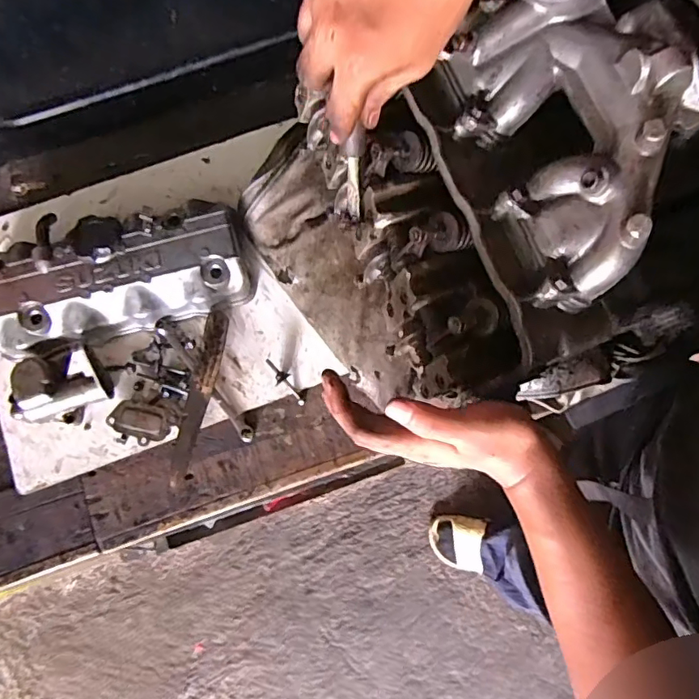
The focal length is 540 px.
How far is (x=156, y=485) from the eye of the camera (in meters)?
0.66

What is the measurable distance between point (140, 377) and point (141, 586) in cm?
78.9

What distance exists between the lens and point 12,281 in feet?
2.09

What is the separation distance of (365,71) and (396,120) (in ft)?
0.48

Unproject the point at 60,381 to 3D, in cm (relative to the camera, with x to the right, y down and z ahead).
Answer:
(-33.8, 3.7, 63.8)

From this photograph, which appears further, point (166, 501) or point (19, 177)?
point (19, 177)

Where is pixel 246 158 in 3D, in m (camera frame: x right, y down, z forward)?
(-0.139, -0.257, 0.731)

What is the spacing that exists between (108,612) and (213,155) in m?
1.05

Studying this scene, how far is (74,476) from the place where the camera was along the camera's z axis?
25.72 inches

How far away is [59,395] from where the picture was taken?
0.64 m

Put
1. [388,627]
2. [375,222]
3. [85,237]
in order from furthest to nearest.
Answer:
[388,627] → [85,237] → [375,222]

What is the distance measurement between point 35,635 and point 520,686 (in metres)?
1.08

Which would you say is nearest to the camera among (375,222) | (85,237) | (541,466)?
(541,466)

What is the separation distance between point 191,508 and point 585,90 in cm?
58.3

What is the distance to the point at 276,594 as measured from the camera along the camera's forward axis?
1.24 metres

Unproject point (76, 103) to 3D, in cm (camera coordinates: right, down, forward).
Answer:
(-34.2, -30.9, 68.3)

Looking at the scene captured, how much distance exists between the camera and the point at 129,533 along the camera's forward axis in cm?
64.6

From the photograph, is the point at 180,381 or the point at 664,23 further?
the point at 180,381

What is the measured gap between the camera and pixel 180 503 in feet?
2.14

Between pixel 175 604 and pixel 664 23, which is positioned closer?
pixel 664 23

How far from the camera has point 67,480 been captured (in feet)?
2.14

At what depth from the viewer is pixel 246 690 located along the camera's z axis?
1.20 metres

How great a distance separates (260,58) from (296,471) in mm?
535
